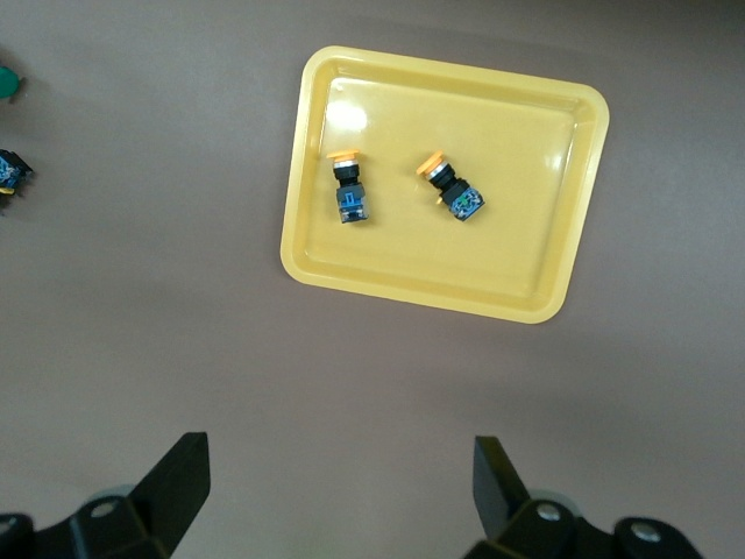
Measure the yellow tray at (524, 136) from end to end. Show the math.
True size: about 33.2 cm
Endpoints: (292, 160), (586, 209)
Size in pixels = sqrt((586 - 292)^2 + (209 - 160)^2) = 298 px
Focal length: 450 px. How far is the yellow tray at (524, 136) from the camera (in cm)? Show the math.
Depth = focal length * true size / size in pixels = 450 * 33.2 / 298 = 50.1 cm
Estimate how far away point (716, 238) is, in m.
0.513
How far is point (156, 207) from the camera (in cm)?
55.9
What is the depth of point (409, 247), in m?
0.545
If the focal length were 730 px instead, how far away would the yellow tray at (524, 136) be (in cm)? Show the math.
Depth = focal length * true size / size in pixels = 730 * 33.2 / 298 = 81.3 cm
